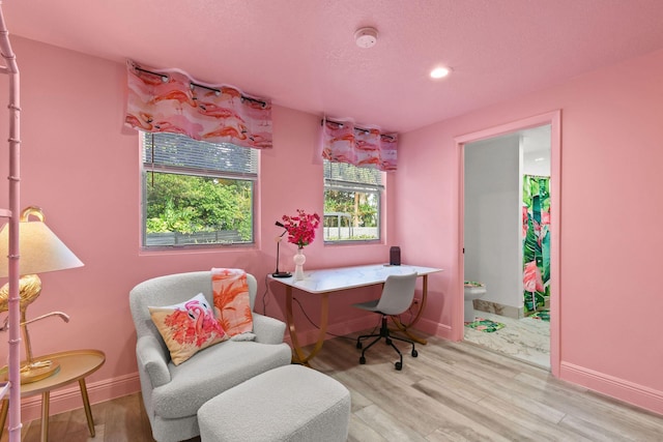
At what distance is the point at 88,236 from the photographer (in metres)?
2.15

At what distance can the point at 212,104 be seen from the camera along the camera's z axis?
2.58 metres

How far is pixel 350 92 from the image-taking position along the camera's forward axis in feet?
9.00

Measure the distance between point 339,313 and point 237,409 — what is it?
2.13m

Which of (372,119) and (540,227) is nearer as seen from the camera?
(372,119)

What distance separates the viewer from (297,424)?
52.4 inches

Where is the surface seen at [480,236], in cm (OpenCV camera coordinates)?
(218, 23, 451)

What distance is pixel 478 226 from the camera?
4539 millimetres

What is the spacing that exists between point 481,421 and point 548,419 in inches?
17.4

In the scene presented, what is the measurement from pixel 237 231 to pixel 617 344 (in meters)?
3.13

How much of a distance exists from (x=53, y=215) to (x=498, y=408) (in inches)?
129

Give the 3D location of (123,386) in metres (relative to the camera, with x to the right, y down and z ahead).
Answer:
(-1.53, 1.22, 2.26)

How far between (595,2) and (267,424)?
2.66 m

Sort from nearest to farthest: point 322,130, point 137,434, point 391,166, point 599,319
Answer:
point 137,434 < point 599,319 < point 322,130 < point 391,166

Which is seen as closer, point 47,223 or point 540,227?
point 47,223

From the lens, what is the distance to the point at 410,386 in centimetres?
238

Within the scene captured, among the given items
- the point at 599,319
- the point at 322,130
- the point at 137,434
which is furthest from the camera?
the point at 322,130

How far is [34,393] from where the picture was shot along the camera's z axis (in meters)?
1.48

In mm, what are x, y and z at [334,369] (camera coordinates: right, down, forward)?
(22, 1286, 2664)

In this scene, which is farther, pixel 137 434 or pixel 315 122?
pixel 315 122

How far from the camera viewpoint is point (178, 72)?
93.4 inches

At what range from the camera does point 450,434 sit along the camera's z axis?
1.84 metres

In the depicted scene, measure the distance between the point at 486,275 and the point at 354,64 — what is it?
3571mm
